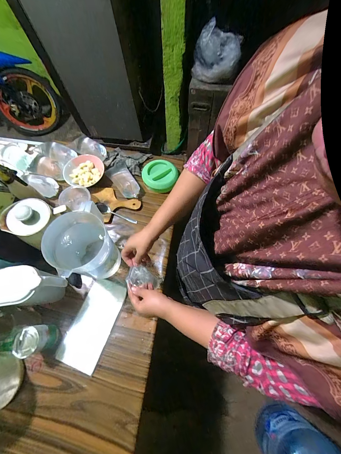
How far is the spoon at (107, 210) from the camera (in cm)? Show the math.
Edges: (96, 203), (136, 224)
Physical size parallel to the image plane ≈ 18.2 cm
Apparent size = √((136 − 96)² + (224 − 203)²) = 45 px
Focal length ≈ 190 px
Depth = focal length × physical size / apparent size = 190 × 18.2 / 45 = 76.8 cm
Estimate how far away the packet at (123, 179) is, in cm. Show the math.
Edges: (115, 163), (136, 198)
Physical size parallel to the image plane ≈ 17.2 cm
Apparent size = √((136 − 115)² + (198 − 163)²) = 41 px
Depth = focal length × physical size / apparent size = 190 × 17.2 / 41 = 79.7 cm
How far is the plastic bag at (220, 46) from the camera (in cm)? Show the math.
Edges: (214, 17), (197, 80)
Physical size parallel to the image plane ≈ 32.3 cm
Apparent size = √((214 − 197)² + (80 − 17)²) = 65 px
Depth = focal length × physical size / apparent size = 190 × 32.3 / 65 = 94.4 cm
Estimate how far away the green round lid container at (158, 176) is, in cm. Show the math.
Edges: (141, 175), (179, 175)
Physical size parallel to the image plane ≈ 16.5 cm
Apparent size = 179 − 141 = 38 px
Depth = focal length × physical size / apparent size = 190 × 16.5 / 38 = 82.5 cm
